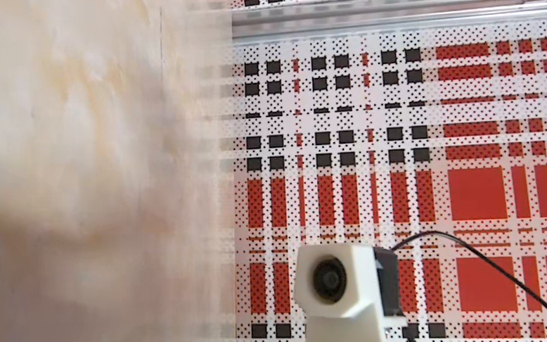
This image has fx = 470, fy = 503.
The segment joining the surface at x=306, y=138 and the surface at x=82, y=71 has a length of 55.0 cm.
The scene depth at the surface at x=281, y=241 is 68.3 cm.
Of the surface at x=306, y=138 and the surface at x=313, y=337, the lower depth value goes to the surface at x=313, y=337.
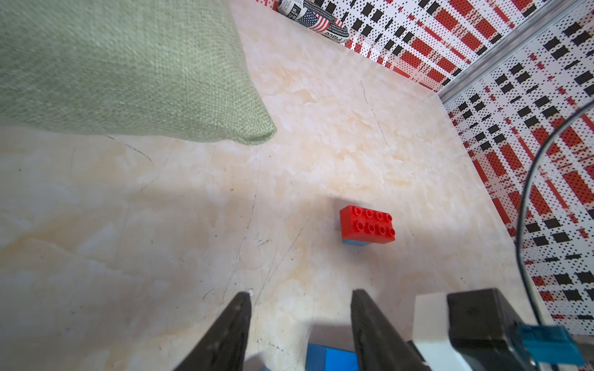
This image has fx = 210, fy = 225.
The segment joining the surface at x=308, y=199 and the surface at x=486, y=180 has a length of 62.0 cm.
The scene depth at the surface at x=406, y=160 is 40.6 cm.
Of the surface at x=223, y=233 and the surface at x=542, y=173, the lower depth value goes to the surface at x=223, y=233.
